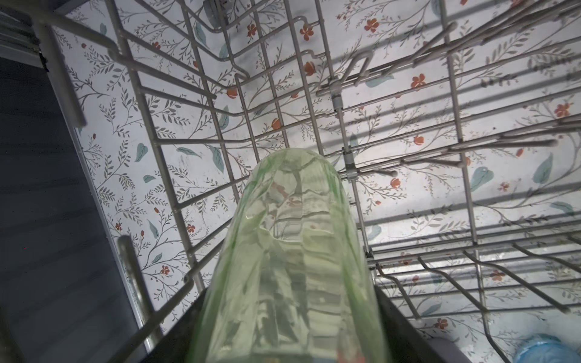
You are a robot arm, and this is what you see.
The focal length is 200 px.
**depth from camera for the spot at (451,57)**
About 0.220 m

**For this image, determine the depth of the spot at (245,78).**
About 0.243 m

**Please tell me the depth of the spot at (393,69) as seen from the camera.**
About 0.233 m

